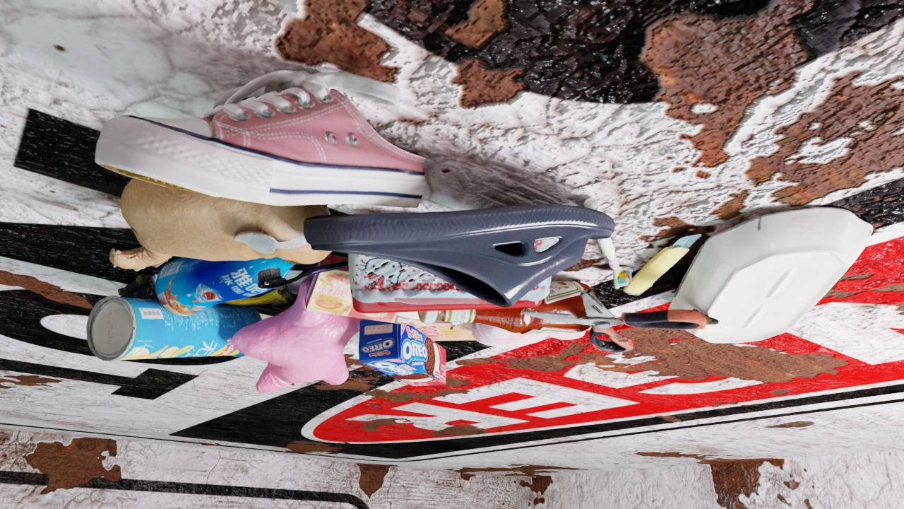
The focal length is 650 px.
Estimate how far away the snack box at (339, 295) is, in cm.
75.0
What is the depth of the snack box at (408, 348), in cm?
87.8
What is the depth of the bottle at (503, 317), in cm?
74.0
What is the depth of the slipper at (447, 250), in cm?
53.6
